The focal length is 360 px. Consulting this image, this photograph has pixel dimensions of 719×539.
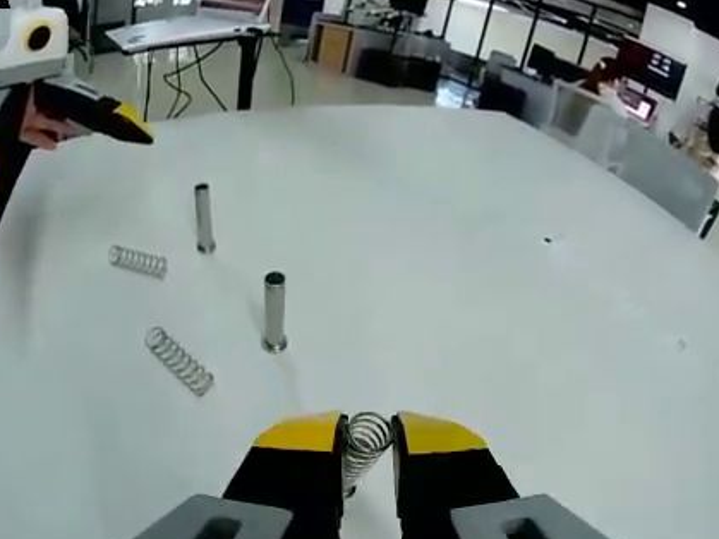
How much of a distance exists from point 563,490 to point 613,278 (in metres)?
0.350

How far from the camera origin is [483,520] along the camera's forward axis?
2.09 inches

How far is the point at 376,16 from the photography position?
14.281 ft

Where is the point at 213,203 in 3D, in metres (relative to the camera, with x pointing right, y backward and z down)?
(-0.153, -0.357, -0.070)

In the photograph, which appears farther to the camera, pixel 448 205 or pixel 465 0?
pixel 465 0

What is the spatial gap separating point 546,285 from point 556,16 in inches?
221.67

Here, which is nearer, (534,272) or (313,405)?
(313,405)

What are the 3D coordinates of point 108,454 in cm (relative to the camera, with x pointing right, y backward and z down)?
(-13.4, -14.1, 9.9)

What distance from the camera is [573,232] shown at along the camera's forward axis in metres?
0.506

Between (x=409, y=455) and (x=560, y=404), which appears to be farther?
(x=560, y=404)

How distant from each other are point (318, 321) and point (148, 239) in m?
0.177

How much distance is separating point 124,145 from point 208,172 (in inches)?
7.47

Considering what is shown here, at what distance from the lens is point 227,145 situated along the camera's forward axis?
491mm

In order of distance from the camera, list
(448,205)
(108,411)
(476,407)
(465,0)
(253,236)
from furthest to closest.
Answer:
1. (465,0)
2. (448,205)
3. (253,236)
4. (476,407)
5. (108,411)

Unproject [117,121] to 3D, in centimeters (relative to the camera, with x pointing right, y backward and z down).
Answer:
(-20.3, -23.8, -12.5)

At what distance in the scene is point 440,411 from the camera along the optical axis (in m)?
0.213

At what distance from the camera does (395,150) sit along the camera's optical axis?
59.9 centimetres

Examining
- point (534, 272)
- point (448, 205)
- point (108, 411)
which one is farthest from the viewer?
point (448, 205)

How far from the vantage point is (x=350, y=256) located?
0.329 meters

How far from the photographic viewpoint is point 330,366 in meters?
0.227

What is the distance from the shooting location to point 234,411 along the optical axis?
0.186 m

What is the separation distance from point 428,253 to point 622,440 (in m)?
0.255

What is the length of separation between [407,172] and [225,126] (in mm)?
316
